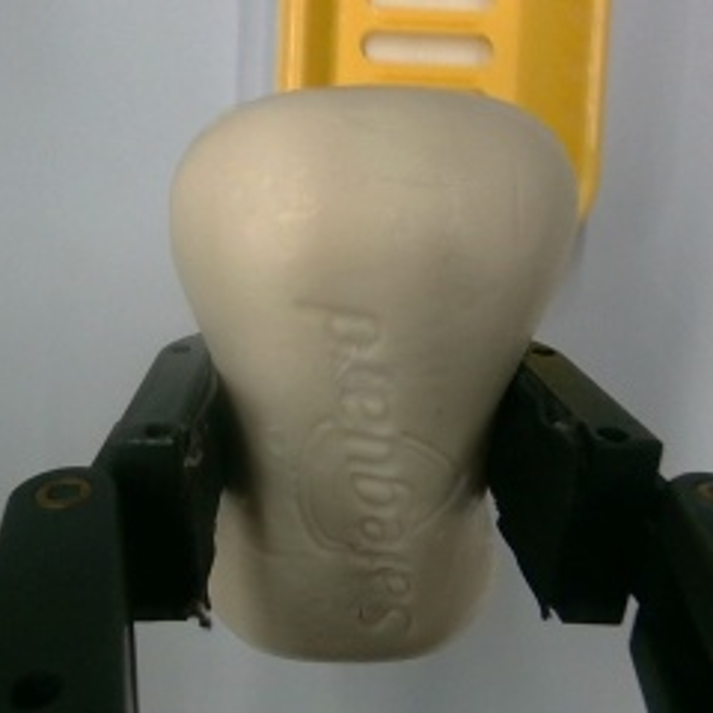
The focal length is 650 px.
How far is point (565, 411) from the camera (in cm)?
7.7
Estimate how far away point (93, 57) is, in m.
0.21
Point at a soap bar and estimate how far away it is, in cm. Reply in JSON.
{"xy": [375, 200], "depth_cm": 6.9}
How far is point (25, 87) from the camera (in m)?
0.21
